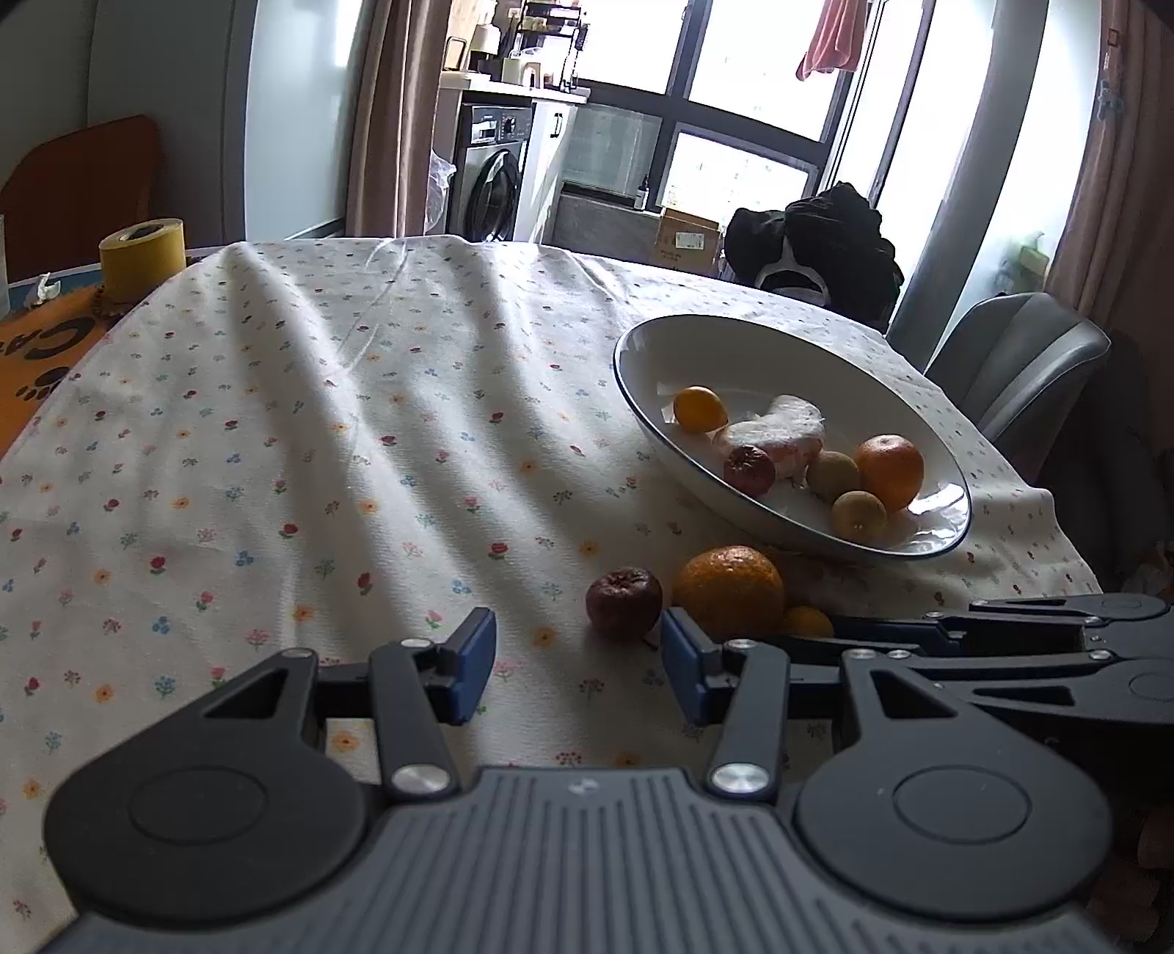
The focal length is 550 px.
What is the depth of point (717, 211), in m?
2.531
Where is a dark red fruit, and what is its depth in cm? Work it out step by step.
Location: (621, 601)
Opposite edges: (585, 603), (662, 603)
Span in pixels = 662 - 585 = 77 px
Real span ~ 2.5 cm
Depth = focal length * real span / span in pixels = 550 * 2.5 / 77 = 17.9 cm
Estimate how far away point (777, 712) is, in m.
0.074
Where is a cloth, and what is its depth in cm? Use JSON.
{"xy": [336, 448], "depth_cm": 20.9}
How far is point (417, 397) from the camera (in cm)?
26.3
